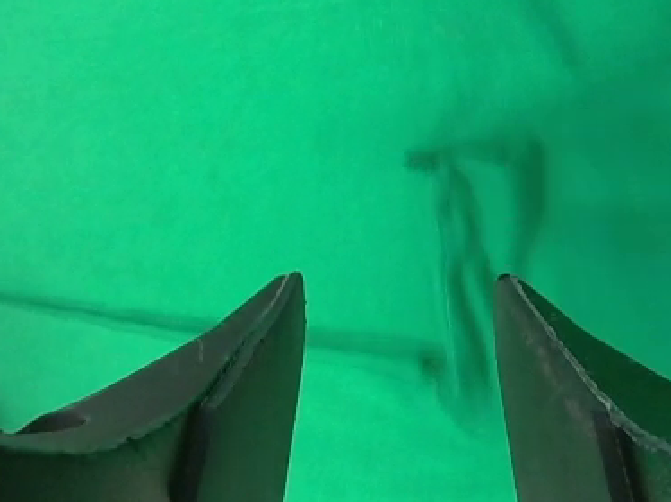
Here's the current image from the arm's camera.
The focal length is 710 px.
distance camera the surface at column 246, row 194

25.6 cm

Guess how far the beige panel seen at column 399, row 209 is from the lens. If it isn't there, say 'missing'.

missing

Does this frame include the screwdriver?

No

